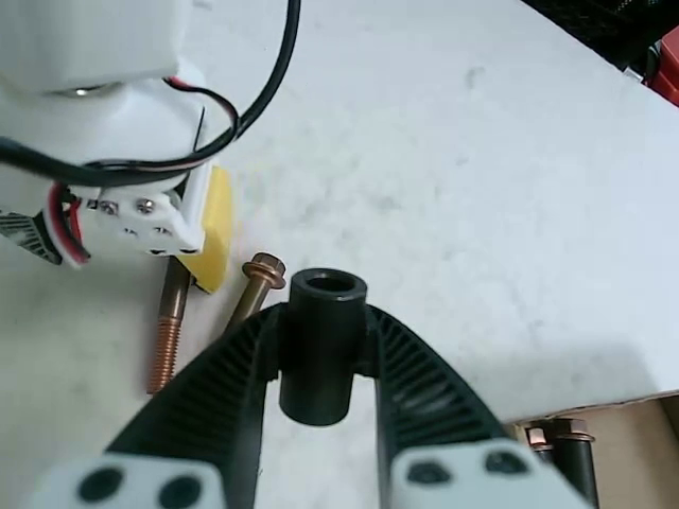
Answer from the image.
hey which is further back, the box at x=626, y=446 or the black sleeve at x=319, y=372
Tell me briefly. The box.
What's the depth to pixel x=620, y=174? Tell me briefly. Around 34.7cm.
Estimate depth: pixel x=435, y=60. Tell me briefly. I'd say 34.5cm.
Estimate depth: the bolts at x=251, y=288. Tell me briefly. Close to 21.6cm.
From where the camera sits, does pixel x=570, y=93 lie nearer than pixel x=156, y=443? no
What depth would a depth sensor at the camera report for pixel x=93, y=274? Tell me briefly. 20.9cm, roughly.
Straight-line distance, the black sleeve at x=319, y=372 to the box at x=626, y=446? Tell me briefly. It comes to 21.0cm.
